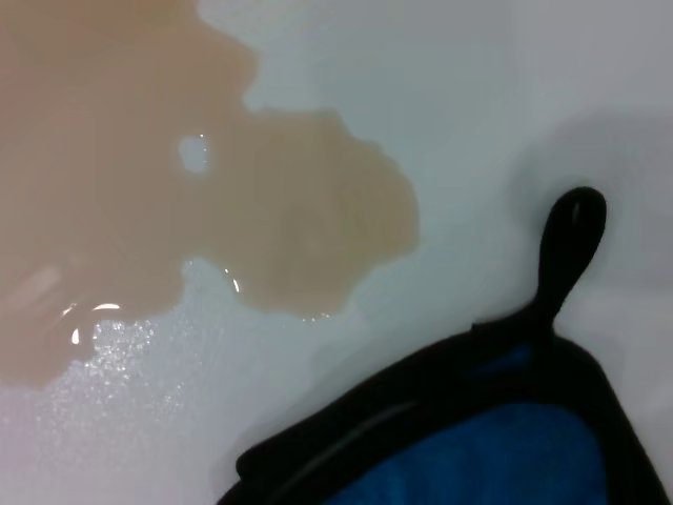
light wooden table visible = nope
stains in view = yep
